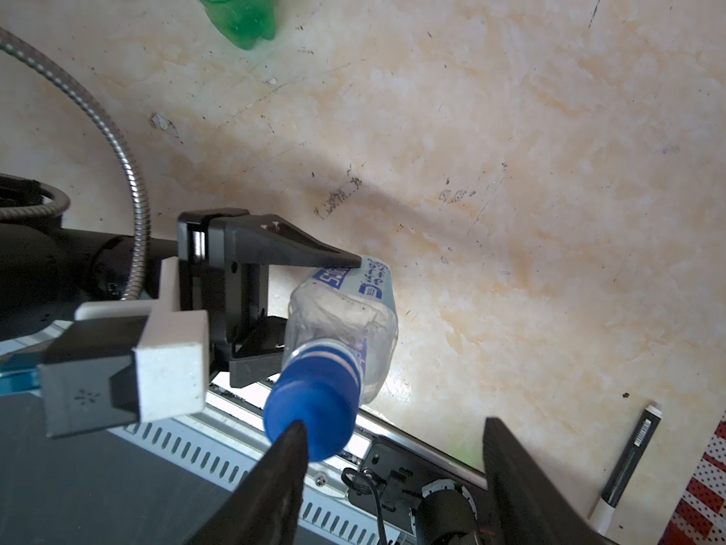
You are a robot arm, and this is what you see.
Q1. How far is the blue cap from me, looking through this camera? No need to be exact.
A1. ~4 inches.

Q2. If the hand keeps moving straight where it points, how far until the fingertips are level with the bottle located at (x=343, y=328)? No need to be exact.
A2. ~2 inches.

Q3. Should the hand be moved left or right to match up with the blue cap?
A3. Left.

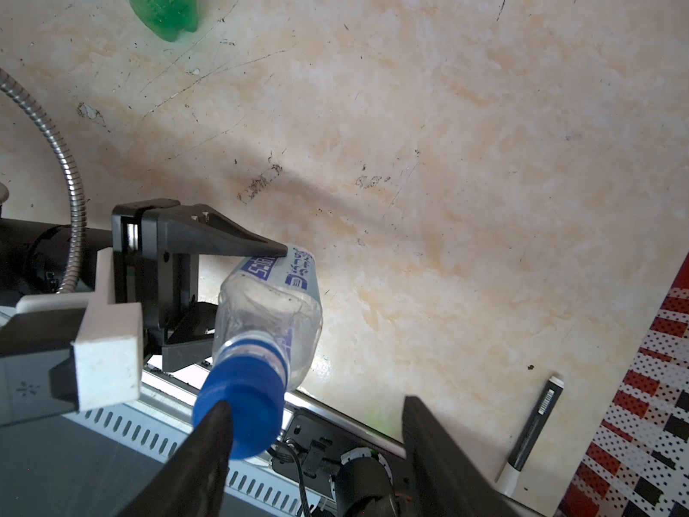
Q4. How far is the bottle located at (x=268, y=316) from me, looking through this camera? No need to be exact.
A4. ~6 inches.

Q5. Should the hand be moved left or right to match up with the bottle located at (x=268, y=316)?
A5. Left.

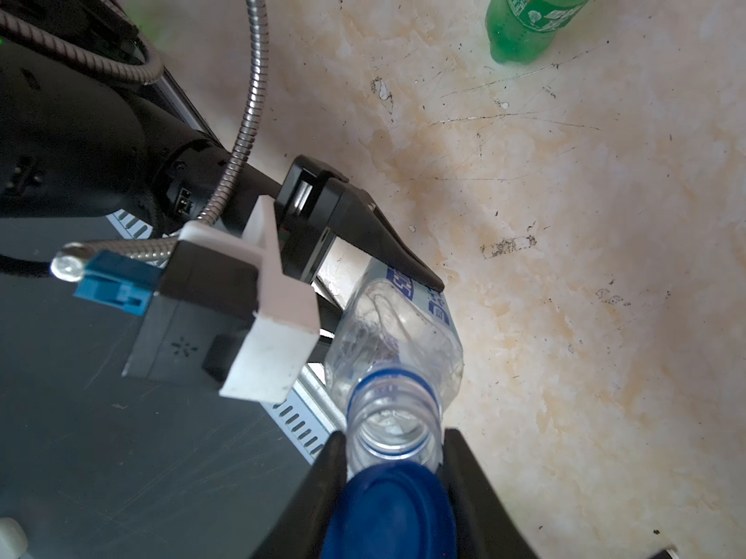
Q6. How far is the green bottle from me, looking through this camera? No need to be exact.
A6. ~9 inches.

Q7. Should the hand be moved left or right to match up with the green bottle?
A7. Right.

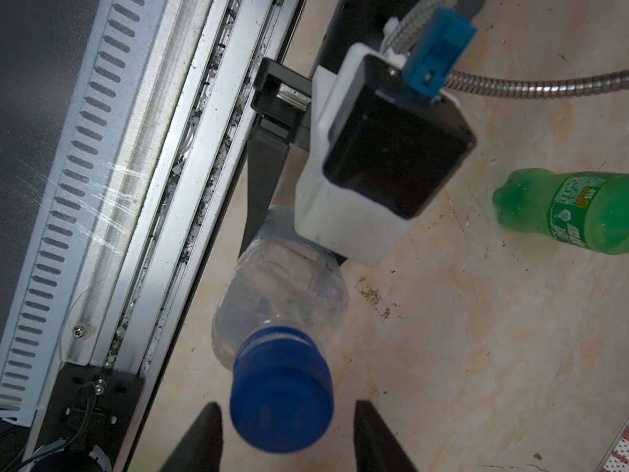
Q8. How far is the green bottle from me, looking through this camera? No need to be exact.
A8. ~10 inches.

Q9. Should the hand be moved left or right to match up with the green bottle?
A9. Right.

